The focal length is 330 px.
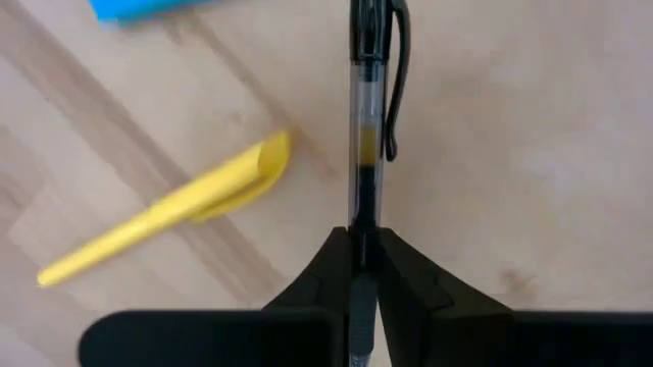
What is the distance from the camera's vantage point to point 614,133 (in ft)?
0.36

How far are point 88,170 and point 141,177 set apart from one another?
24mm

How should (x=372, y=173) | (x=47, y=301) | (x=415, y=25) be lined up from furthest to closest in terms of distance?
1. (x=47, y=301)
2. (x=415, y=25)
3. (x=372, y=173)

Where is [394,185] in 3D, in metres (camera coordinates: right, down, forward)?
(0.025, 0.000, 0.125)

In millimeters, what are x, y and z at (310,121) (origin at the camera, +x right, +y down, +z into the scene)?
(-6, -23, 121)

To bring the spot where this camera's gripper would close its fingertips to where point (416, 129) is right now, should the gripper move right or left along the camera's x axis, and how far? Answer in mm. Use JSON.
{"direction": "right", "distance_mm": 21}

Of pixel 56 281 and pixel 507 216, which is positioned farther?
pixel 56 281

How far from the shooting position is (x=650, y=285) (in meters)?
0.12

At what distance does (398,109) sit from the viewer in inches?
4.54

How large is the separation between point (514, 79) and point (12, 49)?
186mm

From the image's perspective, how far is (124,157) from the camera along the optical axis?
135 mm

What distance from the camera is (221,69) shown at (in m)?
0.12

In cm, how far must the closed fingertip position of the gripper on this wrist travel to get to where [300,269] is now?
4.3

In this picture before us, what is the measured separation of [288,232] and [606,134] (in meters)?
0.12

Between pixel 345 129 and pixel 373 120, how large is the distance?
4.1 centimetres

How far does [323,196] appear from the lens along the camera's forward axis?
0.13 m

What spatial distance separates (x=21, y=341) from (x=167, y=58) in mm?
178

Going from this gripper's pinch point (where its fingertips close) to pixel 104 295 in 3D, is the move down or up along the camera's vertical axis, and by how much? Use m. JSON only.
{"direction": "down", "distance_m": 0.035}

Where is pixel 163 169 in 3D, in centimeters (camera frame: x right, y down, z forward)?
(-6.8, -0.6, 13.4)

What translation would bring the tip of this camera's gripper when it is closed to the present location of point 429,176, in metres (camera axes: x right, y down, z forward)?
(0.027, -0.022, 0.013)

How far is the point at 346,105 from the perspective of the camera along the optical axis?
0.387ft

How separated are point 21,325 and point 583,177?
0.27 meters

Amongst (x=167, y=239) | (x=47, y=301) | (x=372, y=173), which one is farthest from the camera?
(x=47, y=301)

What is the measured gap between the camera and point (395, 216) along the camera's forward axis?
0.13 m

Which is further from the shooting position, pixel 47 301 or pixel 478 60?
pixel 47 301

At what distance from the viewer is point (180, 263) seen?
14.8cm
